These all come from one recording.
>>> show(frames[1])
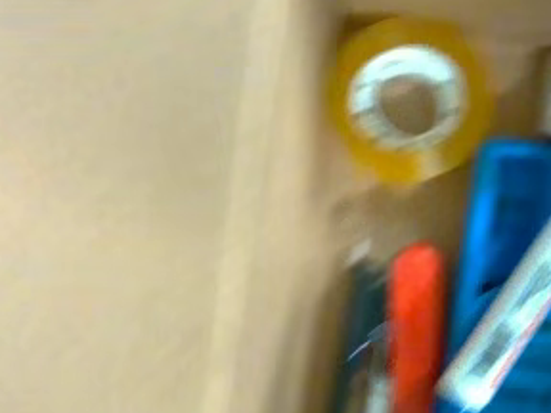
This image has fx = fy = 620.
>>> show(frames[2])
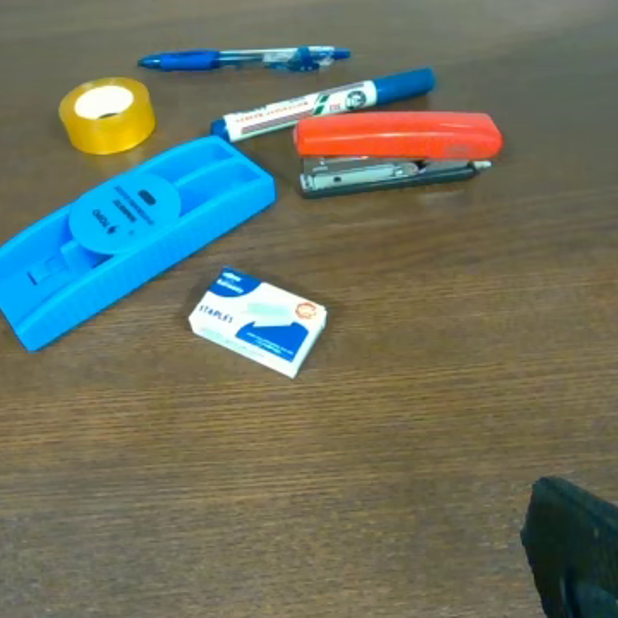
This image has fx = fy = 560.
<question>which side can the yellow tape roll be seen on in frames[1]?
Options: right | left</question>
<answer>right</answer>
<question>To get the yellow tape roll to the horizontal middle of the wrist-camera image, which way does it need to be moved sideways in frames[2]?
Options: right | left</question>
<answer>right</answer>
